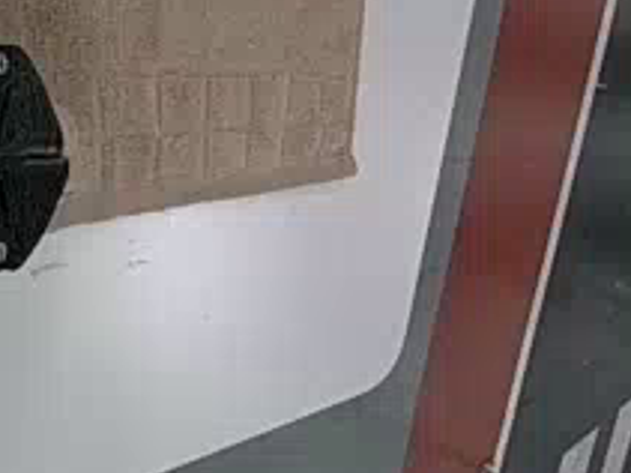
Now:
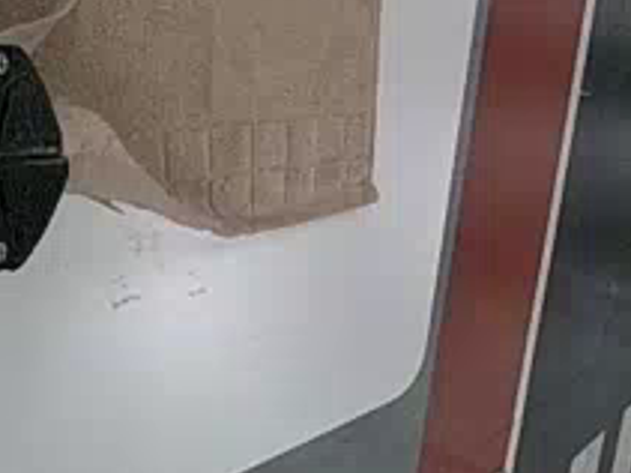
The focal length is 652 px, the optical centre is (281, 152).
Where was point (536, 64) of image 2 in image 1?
[553, 52]
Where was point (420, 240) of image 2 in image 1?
[403, 222]
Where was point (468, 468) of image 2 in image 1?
[456, 457]
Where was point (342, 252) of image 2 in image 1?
[312, 229]
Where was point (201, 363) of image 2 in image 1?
[140, 342]
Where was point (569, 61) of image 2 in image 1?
[587, 51]
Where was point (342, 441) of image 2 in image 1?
[330, 424]
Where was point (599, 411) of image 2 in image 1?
[594, 408]
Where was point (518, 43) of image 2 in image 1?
[535, 29]
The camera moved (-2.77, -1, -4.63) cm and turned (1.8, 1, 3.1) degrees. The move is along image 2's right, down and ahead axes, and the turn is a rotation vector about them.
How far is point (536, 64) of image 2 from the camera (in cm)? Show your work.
In image 1: (553, 52)
Lens distortion: small
Without the rotation = (553, 52) rotated by (-1.8, -1, -3.1) degrees = (533, 59)
Parallax in y = 59 - 64 = -5 px, too small to triangulate
Depth ≈ 254.5 cm
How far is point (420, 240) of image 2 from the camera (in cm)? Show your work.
In image 1: (403, 222)
Lens distortion: small
Without the rotation = (403, 222) rotated by (-1.8, -1, -3.1) degrees = (396, 236)
Parallax in x = 396 - 420 = -24 px
Pixels from centre = 396 - 281 = 115 px
Depth = (focal length * move right - pixels from centre * move ahead) / parallax = (652 * (-2.77) - 115 * (-4.63)) / (-24) = (-1806.04 - (-532.45)) / (-24) = -1273.59 / (-24) = 53.1 cm
